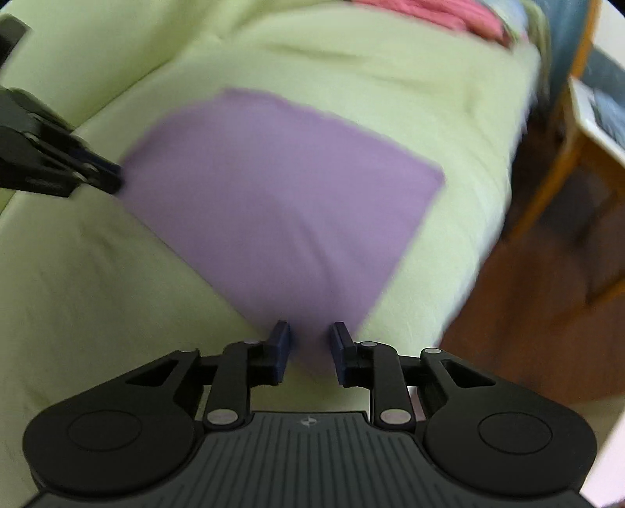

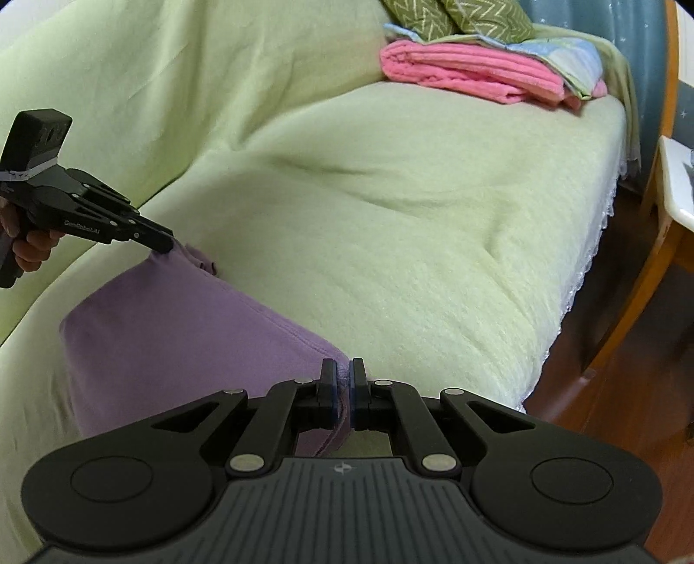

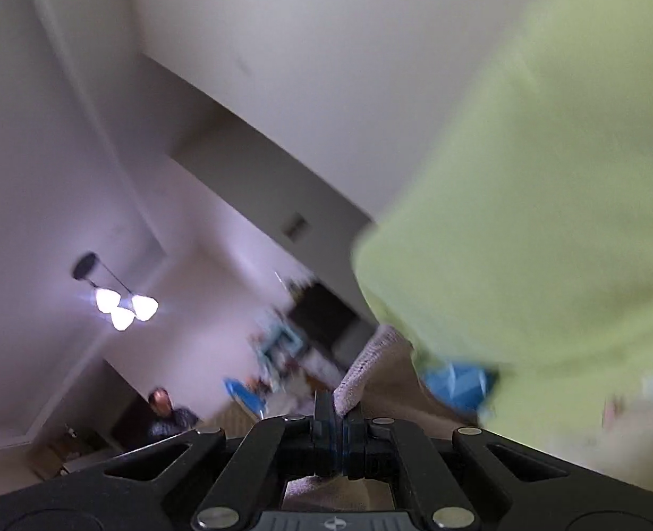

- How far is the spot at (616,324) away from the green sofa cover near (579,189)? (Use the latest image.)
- about 10 inches
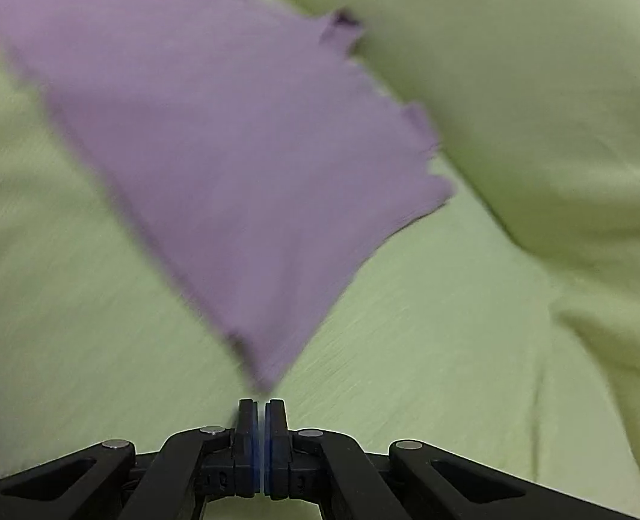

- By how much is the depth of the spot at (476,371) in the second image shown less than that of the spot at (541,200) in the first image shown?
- 13 inches
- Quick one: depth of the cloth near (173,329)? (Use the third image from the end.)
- about 8 inches
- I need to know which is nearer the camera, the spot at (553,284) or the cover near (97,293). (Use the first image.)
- the cover near (97,293)
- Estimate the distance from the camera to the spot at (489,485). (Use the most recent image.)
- about 3 inches
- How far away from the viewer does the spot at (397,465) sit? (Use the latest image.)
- about 3 inches
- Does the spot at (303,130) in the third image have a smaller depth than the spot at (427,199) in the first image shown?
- no
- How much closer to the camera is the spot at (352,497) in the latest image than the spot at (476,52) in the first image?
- 14 inches
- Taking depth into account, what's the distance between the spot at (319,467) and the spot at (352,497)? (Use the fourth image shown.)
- about 1 inch
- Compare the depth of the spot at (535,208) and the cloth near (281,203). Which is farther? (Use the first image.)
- the spot at (535,208)
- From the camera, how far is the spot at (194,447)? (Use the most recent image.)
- about 3 inches
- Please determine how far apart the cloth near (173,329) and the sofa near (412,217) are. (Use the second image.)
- about 9 inches
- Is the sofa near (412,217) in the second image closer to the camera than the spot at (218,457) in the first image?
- no
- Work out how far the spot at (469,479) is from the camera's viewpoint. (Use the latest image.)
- about 3 inches
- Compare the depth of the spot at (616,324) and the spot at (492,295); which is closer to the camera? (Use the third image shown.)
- the spot at (616,324)
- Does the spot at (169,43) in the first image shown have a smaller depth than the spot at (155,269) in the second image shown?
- no
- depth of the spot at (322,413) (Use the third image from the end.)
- about 4 inches
